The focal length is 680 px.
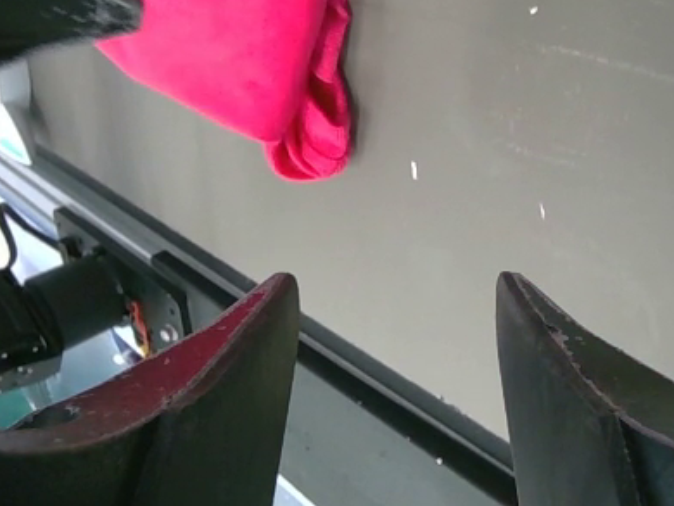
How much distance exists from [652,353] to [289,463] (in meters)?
0.303

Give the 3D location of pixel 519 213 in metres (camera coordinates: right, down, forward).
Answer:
(0.069, -0.015, 0.250)

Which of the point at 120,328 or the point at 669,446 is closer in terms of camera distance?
the point at 669,446

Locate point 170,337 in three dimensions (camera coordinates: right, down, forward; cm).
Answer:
(-12.3, 6.2, 53.1)

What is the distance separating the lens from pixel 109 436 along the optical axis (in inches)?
2.64

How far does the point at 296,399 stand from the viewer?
0.438 m

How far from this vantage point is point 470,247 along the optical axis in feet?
0.908

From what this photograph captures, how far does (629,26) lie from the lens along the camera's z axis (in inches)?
7.43

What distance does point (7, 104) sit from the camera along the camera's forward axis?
0.562 m

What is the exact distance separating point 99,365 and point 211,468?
648 mm

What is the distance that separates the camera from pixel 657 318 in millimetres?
224

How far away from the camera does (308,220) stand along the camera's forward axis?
356 mm

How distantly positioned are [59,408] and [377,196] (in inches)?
9.17

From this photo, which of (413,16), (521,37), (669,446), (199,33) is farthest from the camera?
(199,33)

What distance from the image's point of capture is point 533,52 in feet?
0.712

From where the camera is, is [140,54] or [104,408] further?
[140,54]

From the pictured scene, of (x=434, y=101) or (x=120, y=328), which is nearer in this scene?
(x=434, y=101)

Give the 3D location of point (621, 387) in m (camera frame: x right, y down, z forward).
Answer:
(0.036, 0.017, 0.083)

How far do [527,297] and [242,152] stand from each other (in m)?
0.276

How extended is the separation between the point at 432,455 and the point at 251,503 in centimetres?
26.3

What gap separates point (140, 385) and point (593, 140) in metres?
0.174

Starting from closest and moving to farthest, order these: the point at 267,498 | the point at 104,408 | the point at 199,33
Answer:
the point at 104,408
the point at 267,498
the point at 199,33

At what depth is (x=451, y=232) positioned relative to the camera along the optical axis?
28.1 cm
